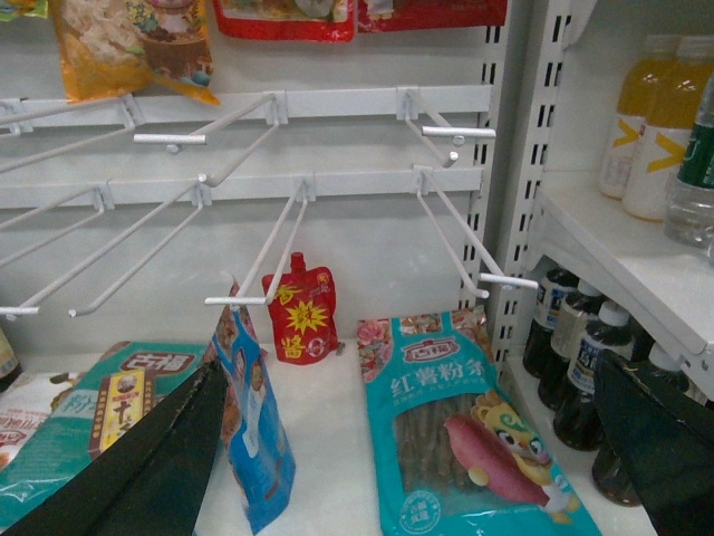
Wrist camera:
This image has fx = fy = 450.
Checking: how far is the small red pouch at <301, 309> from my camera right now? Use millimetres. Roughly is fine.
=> 633 mm
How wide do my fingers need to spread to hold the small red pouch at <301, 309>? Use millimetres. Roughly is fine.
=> 93 mm
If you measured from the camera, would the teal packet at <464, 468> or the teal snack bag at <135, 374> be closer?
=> the teal packet
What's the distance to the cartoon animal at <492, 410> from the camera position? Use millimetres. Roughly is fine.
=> 525 mm
